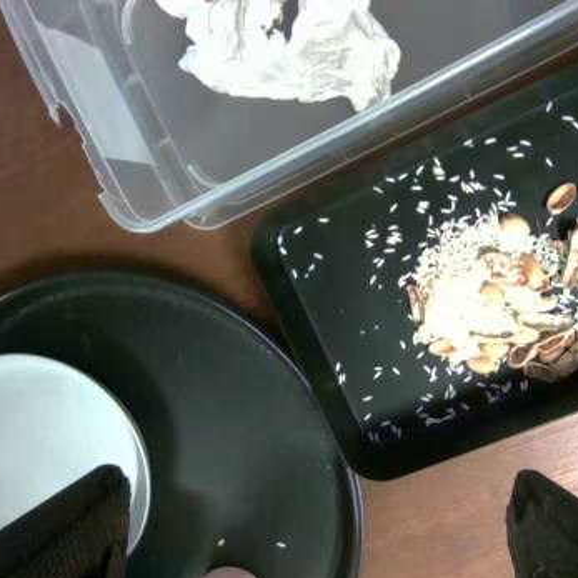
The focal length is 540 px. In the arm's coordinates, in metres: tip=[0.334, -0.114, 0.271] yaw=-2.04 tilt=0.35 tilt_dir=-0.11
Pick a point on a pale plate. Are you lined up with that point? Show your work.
Pale plate: pixel (29, 425)
Going straight down, the gripper lands at: (368, 307)
Error right in the picture ~ -0.258 m
Error up in the picture ~ -0.096 m
Picture right, in the arm's axes = (cos(yaw), sin(yaw)) = (cos(-2.04), sin(-2.04)) = (-0.452, -0.892)
Picture up, in the arm's axes = (-sin(yaw), cos(yaw)) = (0.892, -0.452)
Move = error right * picture right + error up * picture up = -0.258 * (-0.452, -0.892) + (-0.096) * (0.892, -0.452) = (0.031, 0.274) m
Goal = tip + move = (0.334, -0.114) + (0.031, 0.274) = (0.365, 0.160) m
Distance to move = sqrt(0.031**2 + 0.274**2) = 0.276 m
Lined up (within 0.02 m)? 0.276 >= 0.02, so no
